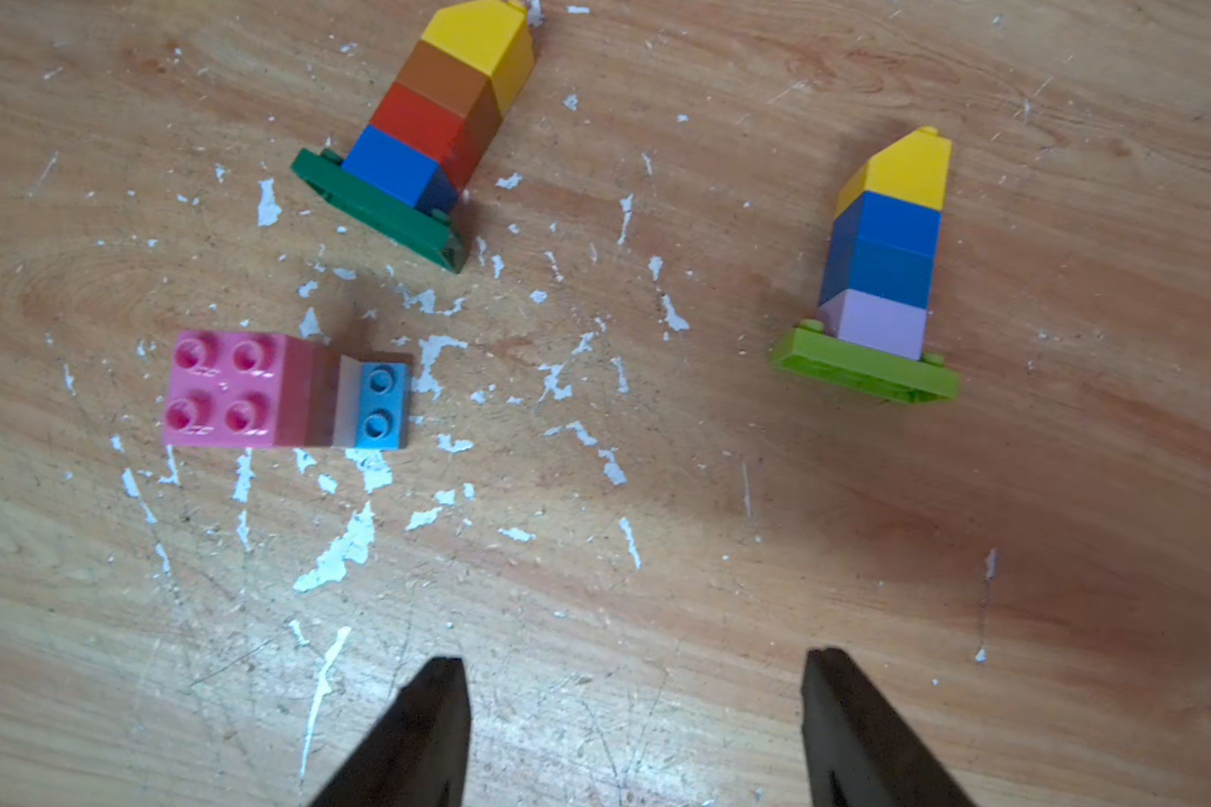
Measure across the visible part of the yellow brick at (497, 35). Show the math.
Physical span ≈ 3.1 cm
Edges: (470, 64), (523, 8)
Span in the image = √((523 − 470)² + (64 − 8)²) = 77 px
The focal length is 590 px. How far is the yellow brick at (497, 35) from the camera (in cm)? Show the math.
Depth = focal length × physical span ÷ span in the image = 590 × 3.1 ÷ 77 = 23.8 cm
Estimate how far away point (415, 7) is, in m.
0.269
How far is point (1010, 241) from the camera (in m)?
0.267
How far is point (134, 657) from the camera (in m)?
0.220
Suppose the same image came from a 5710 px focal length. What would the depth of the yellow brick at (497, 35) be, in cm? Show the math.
Depth = focal length × physical span ÷ span in the image = 5710 × 3.1 ÷ 77 = 229.9 cm
